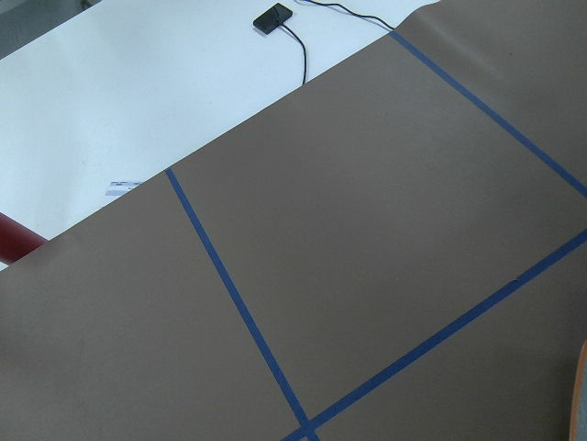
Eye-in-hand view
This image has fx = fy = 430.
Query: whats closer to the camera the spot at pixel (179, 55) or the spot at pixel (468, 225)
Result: the spot at pixel (468, 225)
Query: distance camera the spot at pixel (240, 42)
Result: 0.931 metres
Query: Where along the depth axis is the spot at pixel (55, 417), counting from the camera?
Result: 0.456 metres
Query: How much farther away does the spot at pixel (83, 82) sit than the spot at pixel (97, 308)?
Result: 0.383 metres
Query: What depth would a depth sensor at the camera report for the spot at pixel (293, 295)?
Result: 0.509 metres
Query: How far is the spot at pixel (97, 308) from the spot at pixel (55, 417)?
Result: 0.124 metres
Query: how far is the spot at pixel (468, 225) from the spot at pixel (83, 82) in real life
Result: 0.817 metres
